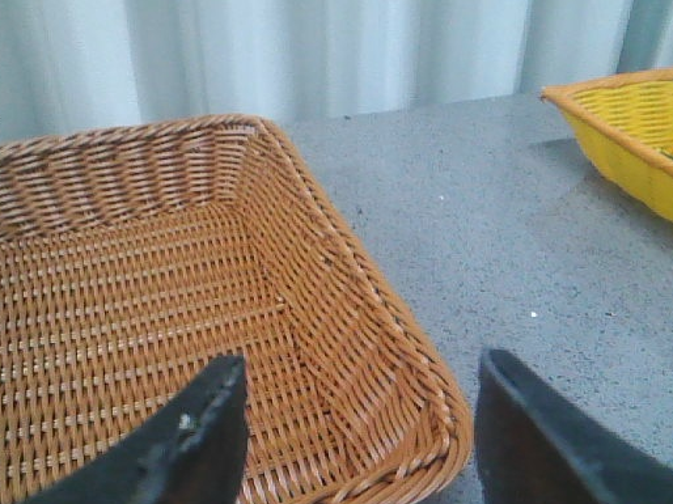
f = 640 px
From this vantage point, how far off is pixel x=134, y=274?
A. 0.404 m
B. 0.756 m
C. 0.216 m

A

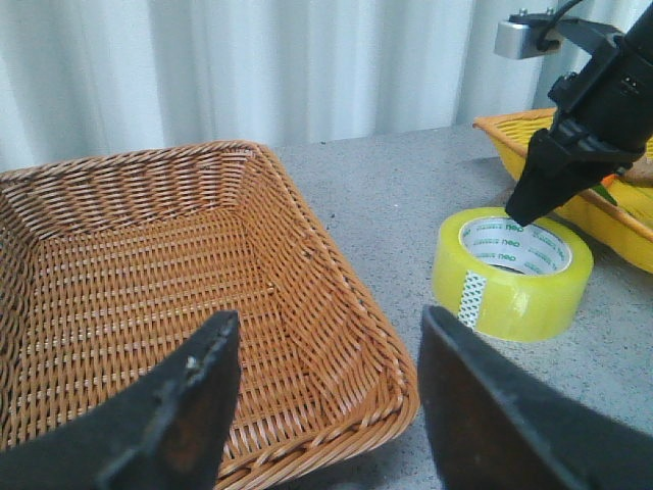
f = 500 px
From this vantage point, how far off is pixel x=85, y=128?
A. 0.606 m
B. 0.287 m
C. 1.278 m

A

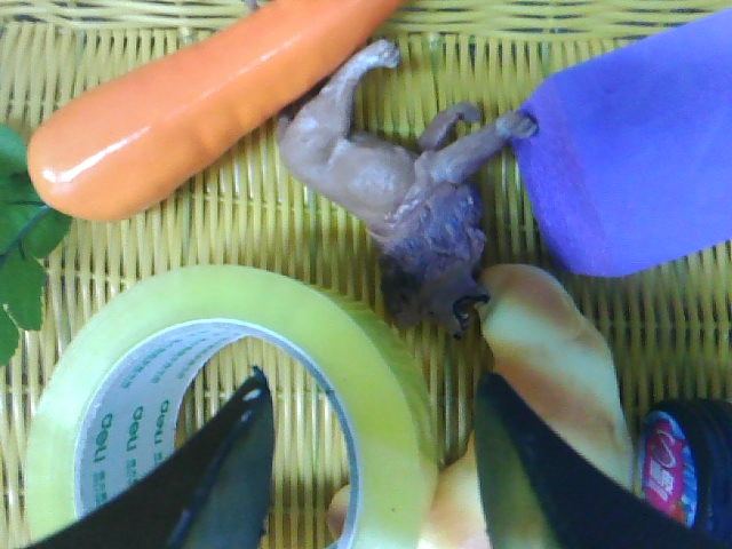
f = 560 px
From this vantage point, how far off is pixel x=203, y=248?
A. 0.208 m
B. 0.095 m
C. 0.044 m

A

